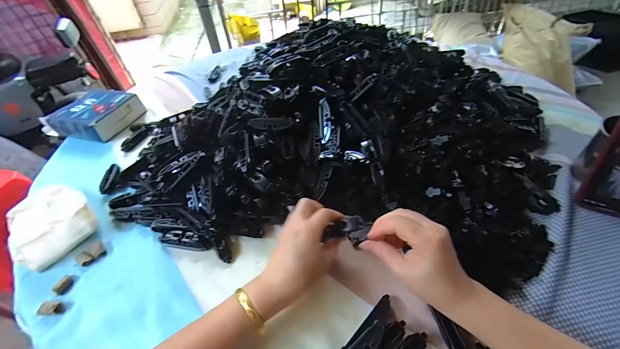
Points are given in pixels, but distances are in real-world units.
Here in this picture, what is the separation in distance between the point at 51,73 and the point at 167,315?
2.213 m

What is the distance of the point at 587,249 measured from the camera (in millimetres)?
366

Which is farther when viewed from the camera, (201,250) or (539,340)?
(201,250)

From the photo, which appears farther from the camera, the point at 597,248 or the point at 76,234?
the point at 76,234

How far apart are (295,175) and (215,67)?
0.609 metres

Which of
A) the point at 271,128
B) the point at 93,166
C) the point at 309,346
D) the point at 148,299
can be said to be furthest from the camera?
the point at 93,166

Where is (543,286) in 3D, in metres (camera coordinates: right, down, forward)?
(0.276, 0.133, 0.336)

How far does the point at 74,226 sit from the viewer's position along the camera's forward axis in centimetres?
42.0

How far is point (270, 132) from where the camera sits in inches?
18.21

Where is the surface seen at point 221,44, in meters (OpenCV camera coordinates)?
(-0.781, -1.155, 2.522)

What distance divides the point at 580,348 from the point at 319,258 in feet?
0.791

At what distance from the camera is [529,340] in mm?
245

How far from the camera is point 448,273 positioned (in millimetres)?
269

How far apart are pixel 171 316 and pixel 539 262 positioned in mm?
462

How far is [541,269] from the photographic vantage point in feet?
1.153

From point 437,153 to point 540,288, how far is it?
20.1cm

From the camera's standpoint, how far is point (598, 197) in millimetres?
409

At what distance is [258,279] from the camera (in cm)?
30.6

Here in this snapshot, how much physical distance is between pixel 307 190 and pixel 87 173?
0.464 meters

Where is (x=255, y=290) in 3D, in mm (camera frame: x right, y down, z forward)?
(-57, 120, 296)

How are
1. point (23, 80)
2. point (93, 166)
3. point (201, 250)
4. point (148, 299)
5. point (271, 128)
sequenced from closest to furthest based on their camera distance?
point (148, 299) → point (201, 250) → point (271, 128) → point (93, 166) → point (23, 80)

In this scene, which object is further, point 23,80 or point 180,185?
point 23,80

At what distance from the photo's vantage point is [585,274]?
34.4cm
